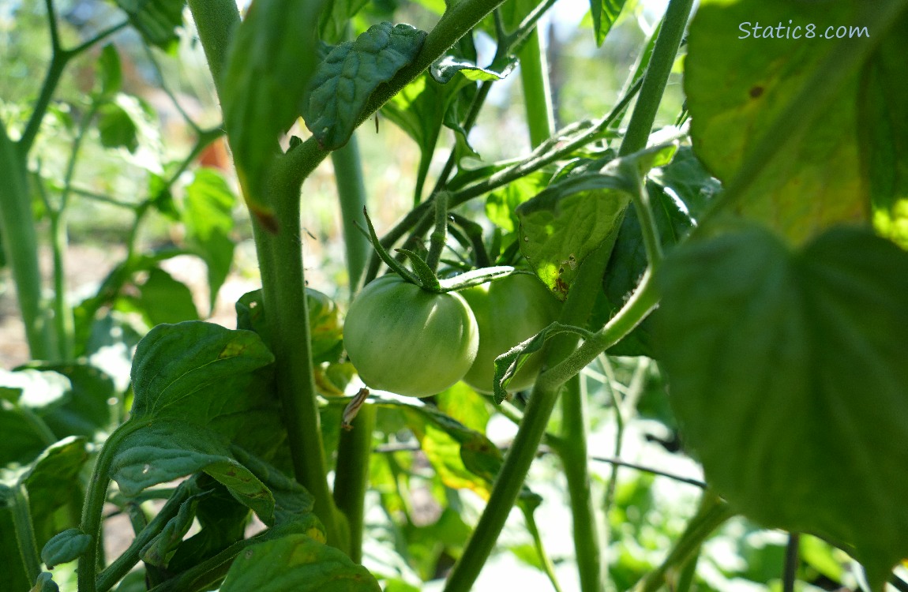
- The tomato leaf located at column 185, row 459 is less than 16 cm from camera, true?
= No.
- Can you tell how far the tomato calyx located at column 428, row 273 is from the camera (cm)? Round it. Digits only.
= 40
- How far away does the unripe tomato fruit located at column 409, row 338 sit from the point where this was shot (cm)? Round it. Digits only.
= 39
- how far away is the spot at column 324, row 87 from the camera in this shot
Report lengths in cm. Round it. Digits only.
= 35
